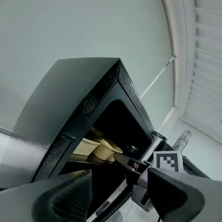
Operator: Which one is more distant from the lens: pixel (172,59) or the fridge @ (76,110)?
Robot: pixel (172,59)
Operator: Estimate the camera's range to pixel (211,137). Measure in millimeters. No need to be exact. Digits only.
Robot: 2459
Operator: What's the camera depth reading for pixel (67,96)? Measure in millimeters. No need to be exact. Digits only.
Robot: 133
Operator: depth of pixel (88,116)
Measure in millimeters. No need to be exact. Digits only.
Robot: 121
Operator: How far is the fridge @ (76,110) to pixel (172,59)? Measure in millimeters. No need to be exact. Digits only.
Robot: 1985
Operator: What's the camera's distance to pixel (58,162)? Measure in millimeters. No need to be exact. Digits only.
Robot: 116
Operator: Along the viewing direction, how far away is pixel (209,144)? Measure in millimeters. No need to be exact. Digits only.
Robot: 2423
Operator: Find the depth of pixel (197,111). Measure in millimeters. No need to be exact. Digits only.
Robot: 2537
